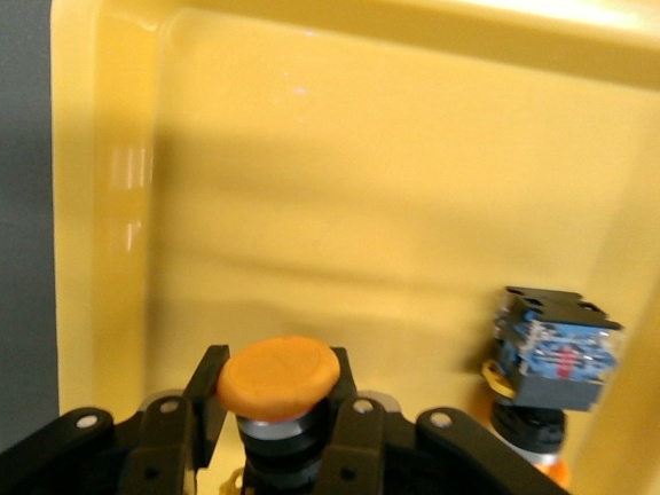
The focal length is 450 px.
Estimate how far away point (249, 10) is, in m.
0.155
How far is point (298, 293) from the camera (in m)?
0.192
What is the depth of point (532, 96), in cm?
16.5
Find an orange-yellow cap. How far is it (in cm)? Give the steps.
Location: (276, 379)
Endpoints: (219, 379), (337, 379)
Span in pixels = 337 - 219 = 118 px
Real span: about 3.4 cm
Distance from the camera = focal length * real span / span in pixels = 450 * 3.4 / 118 = 13.0 cm
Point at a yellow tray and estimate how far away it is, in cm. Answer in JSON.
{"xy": [324, 142], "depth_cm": 17.2}
